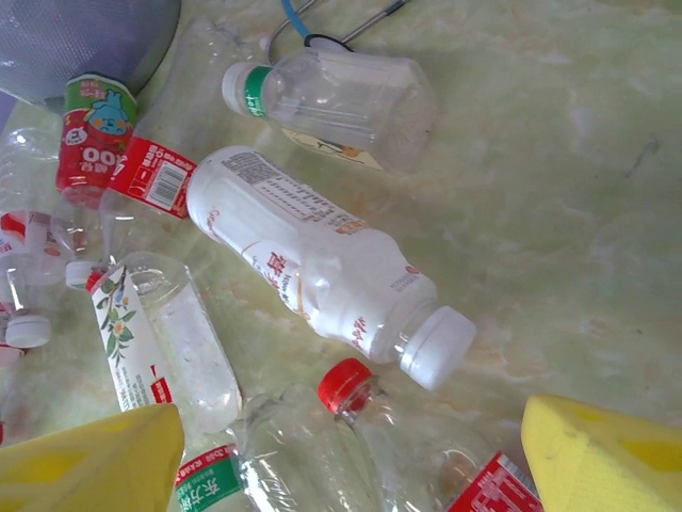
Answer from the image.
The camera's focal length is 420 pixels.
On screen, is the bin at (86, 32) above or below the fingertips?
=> Above.
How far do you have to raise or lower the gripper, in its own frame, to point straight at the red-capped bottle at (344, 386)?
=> 3.1 inches down.
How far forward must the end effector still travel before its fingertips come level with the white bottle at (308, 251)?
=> 5.2 inches.
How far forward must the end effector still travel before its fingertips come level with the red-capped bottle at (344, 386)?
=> 3.8 inches.
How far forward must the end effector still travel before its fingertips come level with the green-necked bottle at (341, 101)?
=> 8.0 inches.
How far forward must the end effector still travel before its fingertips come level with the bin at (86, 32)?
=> 14.3 inches.
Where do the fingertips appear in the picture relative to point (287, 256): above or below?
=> Below.
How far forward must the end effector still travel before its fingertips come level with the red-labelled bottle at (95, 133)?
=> 12.3 inches.
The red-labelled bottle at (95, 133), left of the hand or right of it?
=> Left.
